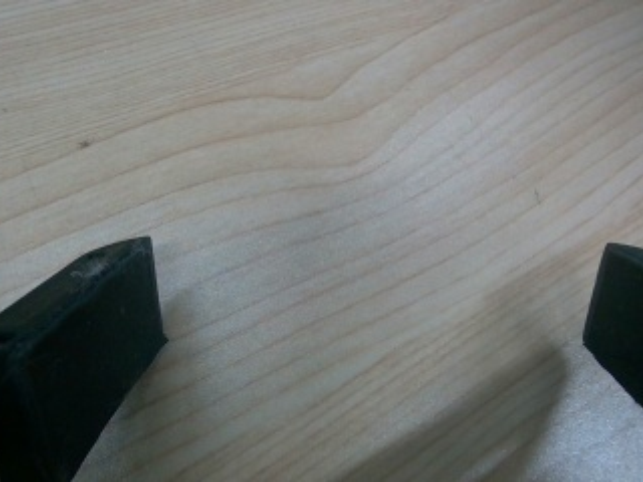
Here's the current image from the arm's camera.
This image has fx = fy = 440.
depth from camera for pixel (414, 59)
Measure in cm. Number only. 13.9
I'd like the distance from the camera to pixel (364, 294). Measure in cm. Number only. 10.3
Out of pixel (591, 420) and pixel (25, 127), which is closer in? pixel (591, 420)
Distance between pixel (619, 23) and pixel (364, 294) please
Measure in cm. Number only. 14.2
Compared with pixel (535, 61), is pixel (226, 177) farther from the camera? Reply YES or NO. NO
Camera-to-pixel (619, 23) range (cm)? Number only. 15.3
